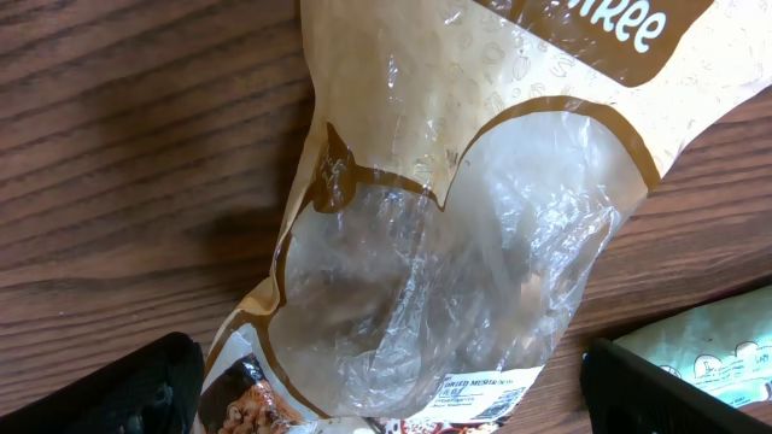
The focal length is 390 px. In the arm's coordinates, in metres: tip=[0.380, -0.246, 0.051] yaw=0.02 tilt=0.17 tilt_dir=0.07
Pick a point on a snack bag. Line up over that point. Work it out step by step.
Snack bag: pixel (446, 265)
Going straight down, the gripper lands at: (372, 306)
Offset right in the image ≈ 0.022 m
Offset up in the image ≈ 0.012 m
Image right, in the arm's axes = (cos(yaw), sin(yaw)) = (cos(0.02), sin(0.02)) = (1.000, 0.020)
Image up, in the arm's axes = (-sin(yaw), cos(yaw)) = (-0.020, 1.000)
Move = offset right × image right + offset up × image up = 0.022 × (1.000, 0.020) + 0.012 × (-0.020, 1.000) = (0.022, 0.012) m
Target = tip + move = (0.380, -0.246) + (0.022, 0.012) = (0.402, -0.234) m
Distance to move = √(0.022² + 0.012²) = 0.025 m
Lined up before the move (within 0.02 m)? 0.025 ≥ 0.02, so no
